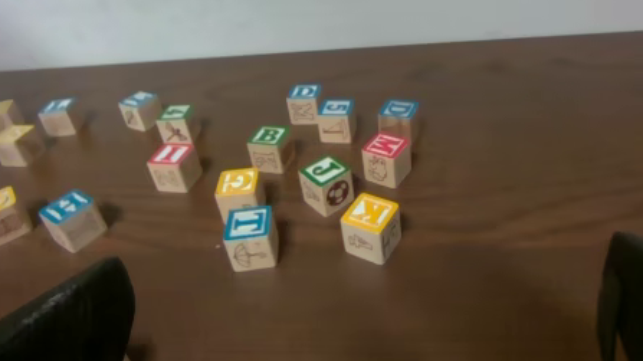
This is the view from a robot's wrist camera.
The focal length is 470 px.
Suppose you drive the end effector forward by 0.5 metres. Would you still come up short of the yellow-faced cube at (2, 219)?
no
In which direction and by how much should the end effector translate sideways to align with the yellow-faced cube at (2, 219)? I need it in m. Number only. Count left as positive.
0.274
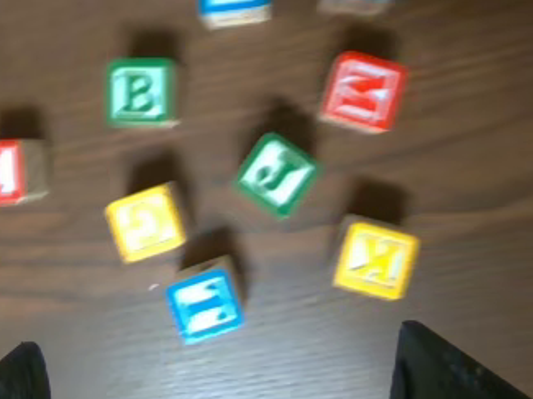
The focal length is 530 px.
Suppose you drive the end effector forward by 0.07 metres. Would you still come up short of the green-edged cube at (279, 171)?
yes
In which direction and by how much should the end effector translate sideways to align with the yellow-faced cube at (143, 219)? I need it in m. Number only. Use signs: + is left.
0.031
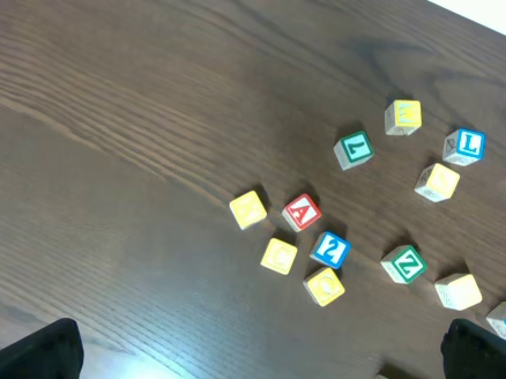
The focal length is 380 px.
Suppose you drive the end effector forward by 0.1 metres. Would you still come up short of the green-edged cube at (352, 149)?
yes
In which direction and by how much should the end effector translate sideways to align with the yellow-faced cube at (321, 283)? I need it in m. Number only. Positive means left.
-0.064
